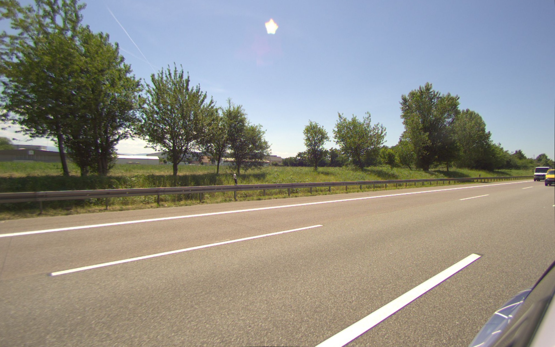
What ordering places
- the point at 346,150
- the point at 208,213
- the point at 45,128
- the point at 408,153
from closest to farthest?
the point at 208,213 → the point at 45,128 → the point at 346,150 → the point at 408,153

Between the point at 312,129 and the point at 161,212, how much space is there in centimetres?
2171

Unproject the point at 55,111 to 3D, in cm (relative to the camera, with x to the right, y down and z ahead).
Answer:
(-1007, -261, 1325)

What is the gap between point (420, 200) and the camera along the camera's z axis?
578 inches

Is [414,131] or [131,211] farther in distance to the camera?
[414,131]

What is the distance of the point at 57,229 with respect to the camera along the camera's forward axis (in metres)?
7.28

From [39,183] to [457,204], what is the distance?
720 inches

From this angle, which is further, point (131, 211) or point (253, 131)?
point (253, 131)

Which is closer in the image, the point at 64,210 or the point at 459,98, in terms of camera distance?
the point at 64,210

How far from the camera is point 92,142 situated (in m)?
16.4

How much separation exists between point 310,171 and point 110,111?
52.7ft

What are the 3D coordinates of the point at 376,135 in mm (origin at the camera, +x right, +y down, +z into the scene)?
(11769, -3864, 32871)

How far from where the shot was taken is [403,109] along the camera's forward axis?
53063 mm

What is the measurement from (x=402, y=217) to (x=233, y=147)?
15.1 meters

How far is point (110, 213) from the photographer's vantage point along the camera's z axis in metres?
10.0

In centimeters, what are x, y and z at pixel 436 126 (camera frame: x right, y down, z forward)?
(2704, -695, 4762)

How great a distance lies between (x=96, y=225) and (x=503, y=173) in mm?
74333

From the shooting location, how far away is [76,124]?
1366cm

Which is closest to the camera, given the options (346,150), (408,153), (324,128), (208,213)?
(208,213)

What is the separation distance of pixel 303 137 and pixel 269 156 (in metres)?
7.57

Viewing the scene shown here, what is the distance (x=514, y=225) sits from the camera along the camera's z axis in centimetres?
786

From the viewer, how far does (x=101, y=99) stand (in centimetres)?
1493

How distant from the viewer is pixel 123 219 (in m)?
8.82
